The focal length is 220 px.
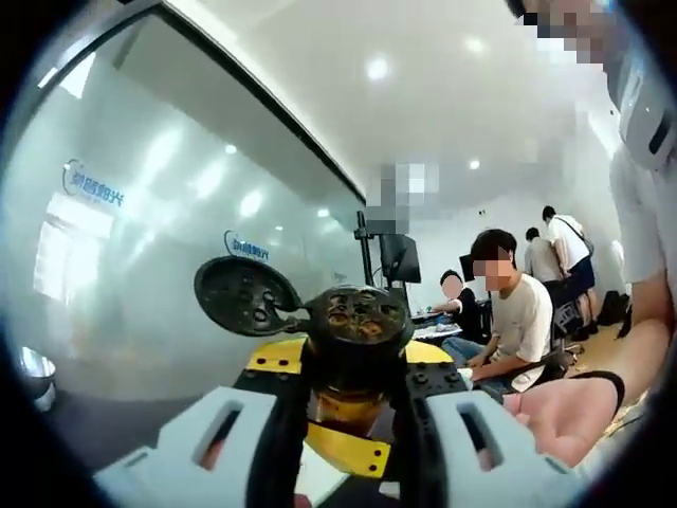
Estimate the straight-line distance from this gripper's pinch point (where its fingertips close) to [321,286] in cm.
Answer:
124.1

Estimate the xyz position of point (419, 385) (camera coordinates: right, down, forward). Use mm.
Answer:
(27, 52, 67)

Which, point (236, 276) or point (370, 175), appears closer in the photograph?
point (236, 276)

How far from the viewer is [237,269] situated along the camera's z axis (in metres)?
0.089

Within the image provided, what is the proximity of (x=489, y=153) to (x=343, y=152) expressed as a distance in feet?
5.178

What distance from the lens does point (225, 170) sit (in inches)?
32.02

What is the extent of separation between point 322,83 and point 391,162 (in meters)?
1.095

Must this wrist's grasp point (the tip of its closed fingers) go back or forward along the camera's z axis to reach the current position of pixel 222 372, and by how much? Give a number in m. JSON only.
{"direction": "forward", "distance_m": 0.460}

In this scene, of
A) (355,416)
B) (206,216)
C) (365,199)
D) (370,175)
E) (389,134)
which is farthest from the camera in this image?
(365,199)

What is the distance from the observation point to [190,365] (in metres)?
0.485

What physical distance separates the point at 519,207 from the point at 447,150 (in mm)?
1921

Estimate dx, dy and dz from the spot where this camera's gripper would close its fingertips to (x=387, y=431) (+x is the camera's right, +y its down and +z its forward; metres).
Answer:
(0.079, 0.285, 0.170)

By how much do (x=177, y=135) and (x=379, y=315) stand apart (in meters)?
0.914

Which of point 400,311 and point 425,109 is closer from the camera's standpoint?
point 400,311

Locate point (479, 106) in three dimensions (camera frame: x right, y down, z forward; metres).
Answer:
(1.109, -1.148, 1.329)

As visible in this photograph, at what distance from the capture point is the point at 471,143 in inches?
69.92

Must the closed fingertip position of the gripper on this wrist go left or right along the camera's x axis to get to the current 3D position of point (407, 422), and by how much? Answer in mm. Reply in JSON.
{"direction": "right", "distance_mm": 24}

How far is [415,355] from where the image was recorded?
3.39 inches

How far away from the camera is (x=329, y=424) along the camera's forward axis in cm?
8.7

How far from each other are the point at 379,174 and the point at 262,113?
137.5cm

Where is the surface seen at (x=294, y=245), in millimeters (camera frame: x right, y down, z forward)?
(-272, -4, 1183)

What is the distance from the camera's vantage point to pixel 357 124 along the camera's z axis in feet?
5.129

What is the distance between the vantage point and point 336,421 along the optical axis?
0.280 feet

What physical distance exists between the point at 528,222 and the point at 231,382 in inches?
155.69

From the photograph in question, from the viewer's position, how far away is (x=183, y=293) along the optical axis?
54.4 cm

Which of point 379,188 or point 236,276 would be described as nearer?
point 236,276

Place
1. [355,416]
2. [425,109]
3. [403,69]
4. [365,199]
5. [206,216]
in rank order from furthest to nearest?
[365,199]
[425,109]
[403,69]
[206,216]
[355,416]
